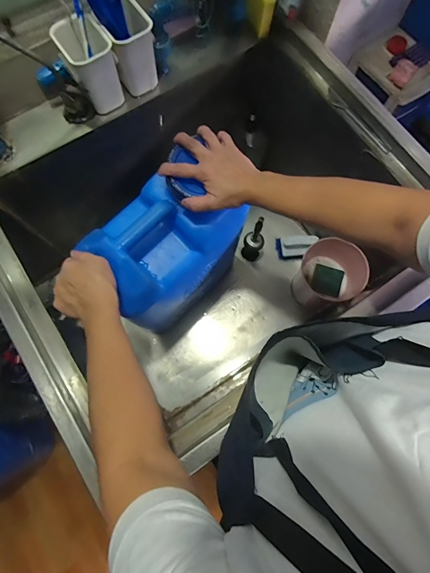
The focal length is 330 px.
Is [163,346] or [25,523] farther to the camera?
[25,523]

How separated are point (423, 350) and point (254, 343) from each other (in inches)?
26.08

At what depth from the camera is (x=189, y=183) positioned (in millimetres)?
518

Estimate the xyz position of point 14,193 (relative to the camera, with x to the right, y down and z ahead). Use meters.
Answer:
(-0.447, -0.209, 0.735)

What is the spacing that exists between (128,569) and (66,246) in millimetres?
785

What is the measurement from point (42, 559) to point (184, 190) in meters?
1.38

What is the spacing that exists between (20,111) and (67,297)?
1.253 ft

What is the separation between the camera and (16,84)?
1.840ft

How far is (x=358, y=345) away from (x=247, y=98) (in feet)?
2.13

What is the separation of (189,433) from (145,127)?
69.0cm

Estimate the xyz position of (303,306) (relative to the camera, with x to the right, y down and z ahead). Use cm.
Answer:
(24.1, 5.5, 90.1)

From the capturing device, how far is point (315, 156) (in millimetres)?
718

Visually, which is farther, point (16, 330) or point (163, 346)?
point (163, 346)

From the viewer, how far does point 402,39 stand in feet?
2.38

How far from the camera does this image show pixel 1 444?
939 mm

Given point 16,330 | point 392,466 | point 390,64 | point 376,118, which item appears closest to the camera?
point 392,466

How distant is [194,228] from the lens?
55.0cm

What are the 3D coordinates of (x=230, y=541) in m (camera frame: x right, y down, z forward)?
(0.010, 0.160, 0.206)

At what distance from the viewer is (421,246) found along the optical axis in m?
0.33

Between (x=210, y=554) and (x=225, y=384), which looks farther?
(x=225, y=384)

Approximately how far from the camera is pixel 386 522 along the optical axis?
0.500 feet

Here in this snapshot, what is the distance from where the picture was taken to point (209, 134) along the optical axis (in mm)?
523

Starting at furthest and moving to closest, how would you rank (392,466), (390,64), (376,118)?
(390,64) → (376,118) → (392,466)
